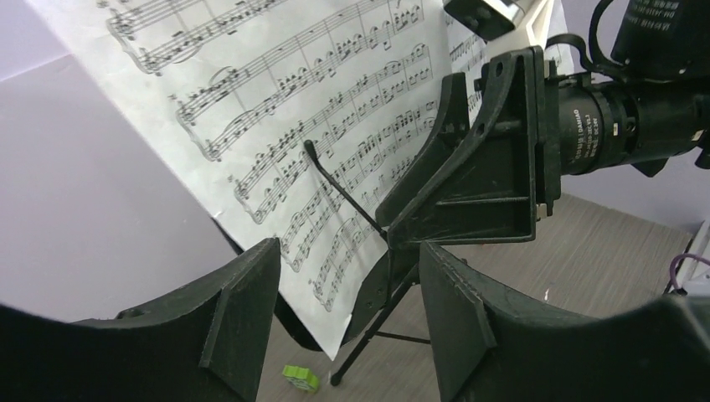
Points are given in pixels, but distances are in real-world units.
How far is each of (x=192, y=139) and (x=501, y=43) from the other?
18.9 centimetres

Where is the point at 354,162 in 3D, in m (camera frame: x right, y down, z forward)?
(0.000, -0.029, 0.256)

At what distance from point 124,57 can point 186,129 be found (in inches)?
1.40

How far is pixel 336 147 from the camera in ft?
0.79

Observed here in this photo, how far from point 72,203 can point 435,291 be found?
70.2cm

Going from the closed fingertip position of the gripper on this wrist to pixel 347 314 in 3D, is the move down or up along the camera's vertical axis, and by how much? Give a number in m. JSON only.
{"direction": "down", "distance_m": 0.060}

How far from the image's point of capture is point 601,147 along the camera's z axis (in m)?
0.21

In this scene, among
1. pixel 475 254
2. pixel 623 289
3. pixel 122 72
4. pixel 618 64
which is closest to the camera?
pixel 122 72

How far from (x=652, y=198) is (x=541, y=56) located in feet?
2.58

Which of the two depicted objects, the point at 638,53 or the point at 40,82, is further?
the point at 40,82

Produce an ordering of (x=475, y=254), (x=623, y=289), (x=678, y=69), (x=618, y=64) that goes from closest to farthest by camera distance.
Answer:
(x=678, y=69) < (x=618, y=64) < (x=623, y=289) < (x=475, y=254)

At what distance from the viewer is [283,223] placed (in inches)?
8.30

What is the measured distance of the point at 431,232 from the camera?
20.8cm

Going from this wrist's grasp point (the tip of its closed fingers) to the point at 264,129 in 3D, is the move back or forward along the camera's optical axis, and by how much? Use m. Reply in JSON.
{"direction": "forward", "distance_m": 0.050}

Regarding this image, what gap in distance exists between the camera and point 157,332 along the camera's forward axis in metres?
0.06

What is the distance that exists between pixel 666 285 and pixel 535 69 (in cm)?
71.7

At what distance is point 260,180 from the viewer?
19.8cm

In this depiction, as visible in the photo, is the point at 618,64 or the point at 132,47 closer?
the point at 132,47

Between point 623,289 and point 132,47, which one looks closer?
point 132,47

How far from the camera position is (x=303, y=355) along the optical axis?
0.72 meters

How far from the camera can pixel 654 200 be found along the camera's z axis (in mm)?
754

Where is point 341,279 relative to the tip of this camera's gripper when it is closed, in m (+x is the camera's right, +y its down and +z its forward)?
(-0.007, 0.035, 0.105)

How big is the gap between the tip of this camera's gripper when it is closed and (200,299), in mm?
75

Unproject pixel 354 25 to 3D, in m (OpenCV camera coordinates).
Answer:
(0.000, -0.108, 0.219)

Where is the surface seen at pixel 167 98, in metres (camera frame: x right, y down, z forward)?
(-0.081, -0.046, 0.156)

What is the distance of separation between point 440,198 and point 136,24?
0.16m

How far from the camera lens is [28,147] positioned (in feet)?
1.77
